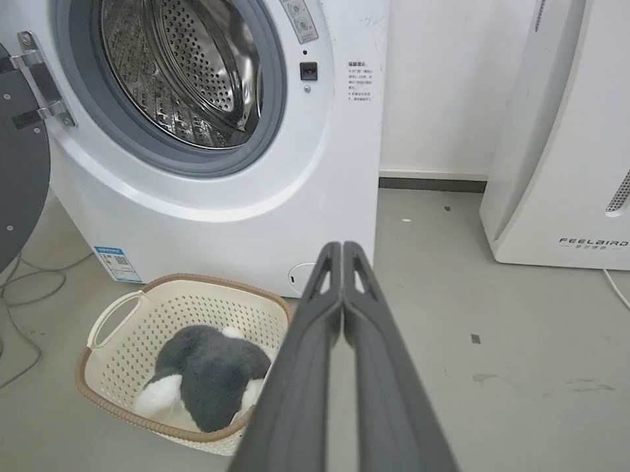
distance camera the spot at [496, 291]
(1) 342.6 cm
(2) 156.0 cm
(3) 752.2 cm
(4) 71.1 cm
4
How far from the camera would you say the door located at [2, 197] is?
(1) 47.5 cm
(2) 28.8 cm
1
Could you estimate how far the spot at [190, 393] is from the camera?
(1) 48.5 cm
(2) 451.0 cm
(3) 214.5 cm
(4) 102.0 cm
1
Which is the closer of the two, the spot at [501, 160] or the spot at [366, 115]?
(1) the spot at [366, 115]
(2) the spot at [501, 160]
1
